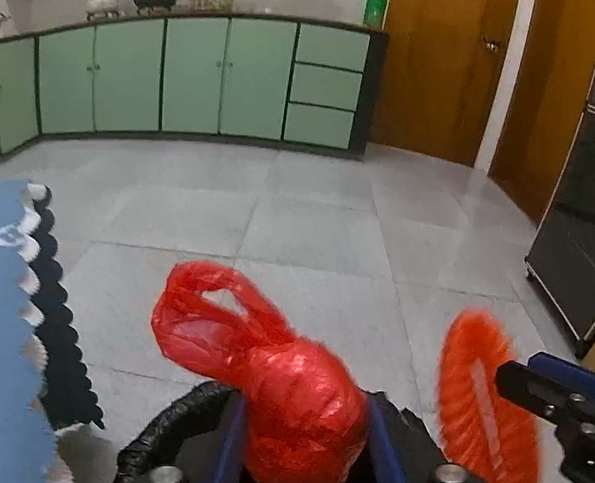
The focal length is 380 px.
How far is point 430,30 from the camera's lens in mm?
2154

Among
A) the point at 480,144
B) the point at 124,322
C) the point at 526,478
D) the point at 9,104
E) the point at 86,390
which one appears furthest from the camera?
the point at 480,144

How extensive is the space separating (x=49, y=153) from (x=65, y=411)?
1.925 m

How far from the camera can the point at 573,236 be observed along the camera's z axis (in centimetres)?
103.8

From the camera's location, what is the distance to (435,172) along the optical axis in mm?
2248

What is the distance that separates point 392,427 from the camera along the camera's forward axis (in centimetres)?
9.2

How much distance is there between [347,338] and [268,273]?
315mm

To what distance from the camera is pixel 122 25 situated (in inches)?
69.28

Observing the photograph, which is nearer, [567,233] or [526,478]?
[526,478]

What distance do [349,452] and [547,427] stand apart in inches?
36.15

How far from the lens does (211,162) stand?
183.7 cm

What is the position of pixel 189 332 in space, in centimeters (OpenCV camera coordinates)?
(-3.9, 3.2, 13.0)

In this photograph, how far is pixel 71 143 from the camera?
203.7cm

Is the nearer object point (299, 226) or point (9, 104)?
point (299, 226)

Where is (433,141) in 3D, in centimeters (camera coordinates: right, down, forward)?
(95.0, -73.8, 254.2)

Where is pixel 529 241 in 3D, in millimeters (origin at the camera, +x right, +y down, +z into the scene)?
(1129, -41, 1626)

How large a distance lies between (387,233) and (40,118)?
2287 mm

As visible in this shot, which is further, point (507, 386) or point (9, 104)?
point (9, 104)

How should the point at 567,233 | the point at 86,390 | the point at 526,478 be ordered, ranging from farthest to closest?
the point at 567,233, the point at 86,390, the point at 526,478

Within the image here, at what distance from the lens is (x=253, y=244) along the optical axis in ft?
3.993

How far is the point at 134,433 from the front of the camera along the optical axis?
60.3cm

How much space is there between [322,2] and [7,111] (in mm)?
2028

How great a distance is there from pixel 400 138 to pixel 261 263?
182.4 centimetres
